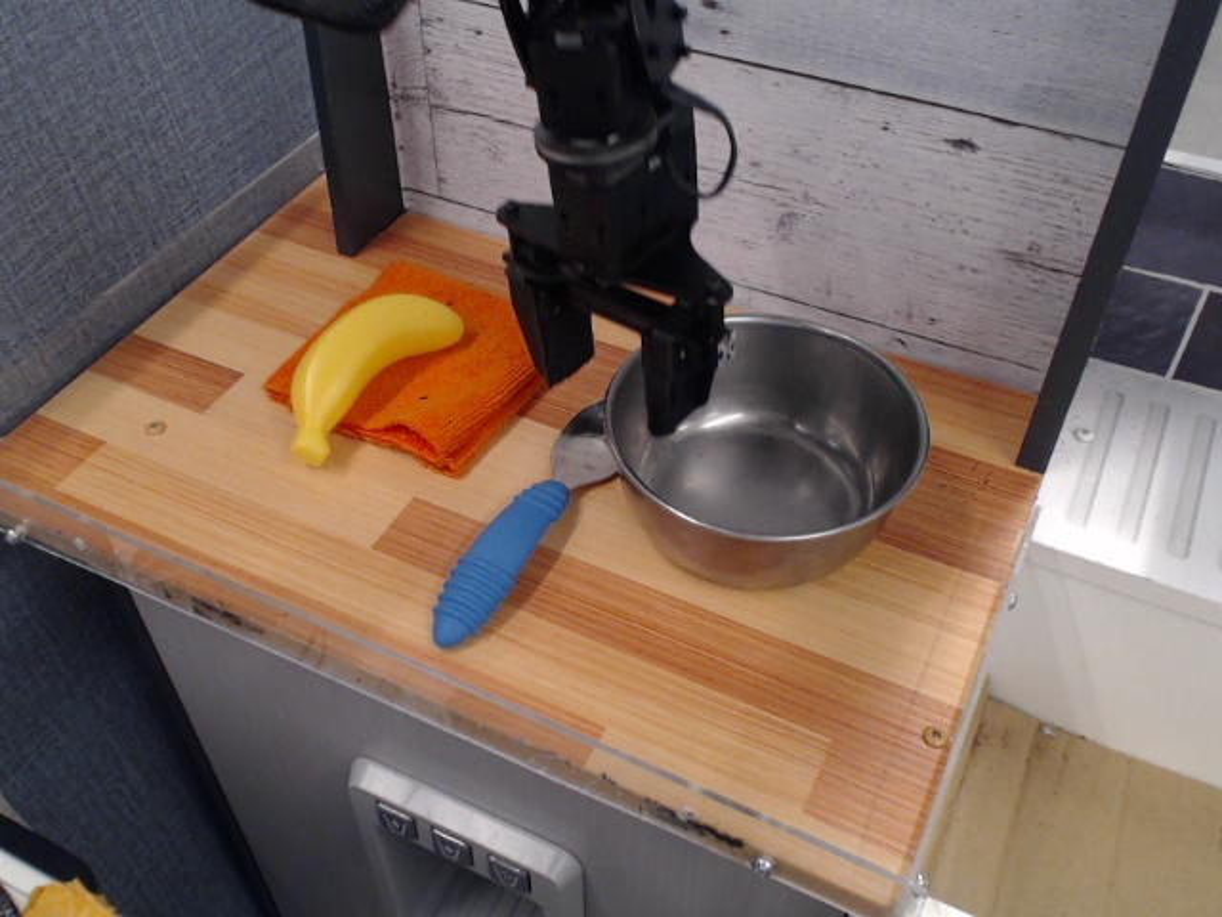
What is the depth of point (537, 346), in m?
0.443
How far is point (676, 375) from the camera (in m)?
0.395
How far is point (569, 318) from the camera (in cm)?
44.6
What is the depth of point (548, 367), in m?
0.449
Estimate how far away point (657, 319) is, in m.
0.397
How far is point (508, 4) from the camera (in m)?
0.348
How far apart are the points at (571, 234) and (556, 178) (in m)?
0.020
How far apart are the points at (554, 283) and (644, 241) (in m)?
0.047
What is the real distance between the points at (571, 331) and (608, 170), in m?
0.096
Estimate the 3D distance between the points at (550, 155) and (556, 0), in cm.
4.8
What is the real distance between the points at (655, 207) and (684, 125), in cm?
2.8
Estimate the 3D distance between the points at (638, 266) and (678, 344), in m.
0.030
